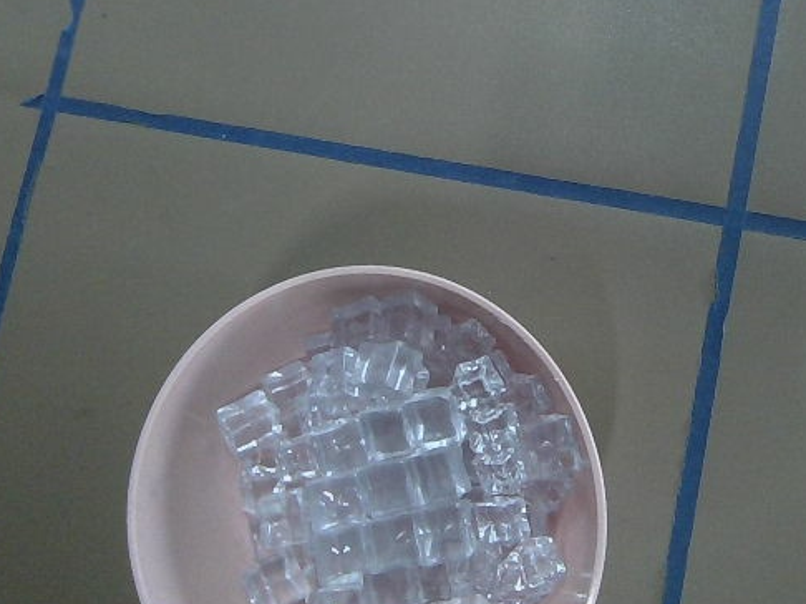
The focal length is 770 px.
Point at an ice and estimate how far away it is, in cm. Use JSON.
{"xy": [531, 571], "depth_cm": 34.6}
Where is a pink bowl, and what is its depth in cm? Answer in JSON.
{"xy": [188, 535], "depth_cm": 35.1}
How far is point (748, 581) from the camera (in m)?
0.381
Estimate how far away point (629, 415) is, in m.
0.398
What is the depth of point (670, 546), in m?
0.388
